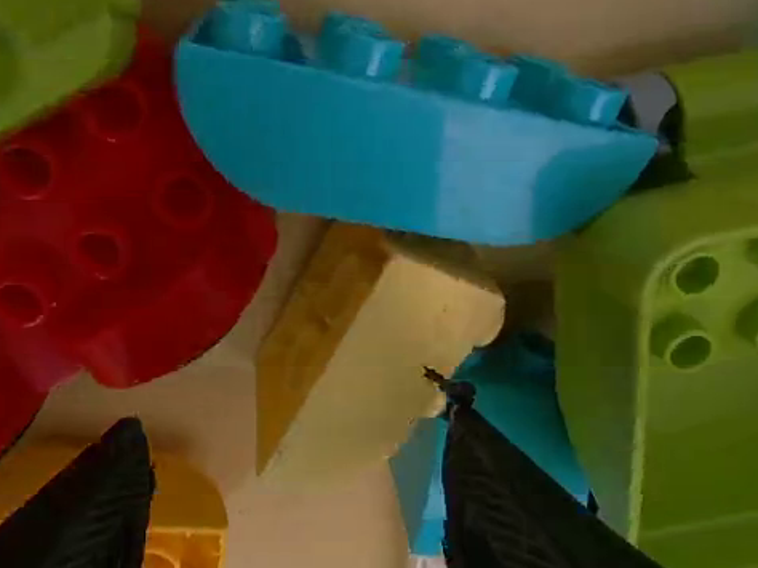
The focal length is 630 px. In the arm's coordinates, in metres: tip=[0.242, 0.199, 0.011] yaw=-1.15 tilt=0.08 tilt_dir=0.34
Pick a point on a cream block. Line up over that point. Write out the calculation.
Cream block: at (384, 349)
Going straight down, the gripper lands at: (296, 418)
Gap right in the image ≈ 0.013 m
Gap up in the image ≈ 0.013 m
Image right, in the arm's axes = (cos(yaw), sin(yaw)) = (cos(-1.15), sin(-1.15)) = (0.408, -0.913)
Image up, in the arm's axes = (-sin(yaw), cos(yaw)) = (0.913, 0.408)
Move = gap right × image right + gap up × image up = 0.013 × (0.408, -0.913) + 0.013 × (0.913, 0.408) = (0.017, -0.007) m
Target = tip + move = (0.242, 0.199) + (0.017, -0.007) = (0.259, 0.192) m
Distance to move = √(0.017² + (-0.007)²) = 0.018 m
Lined up to begin with (within 0.02 m)? 0.018 < 0.02, so yes
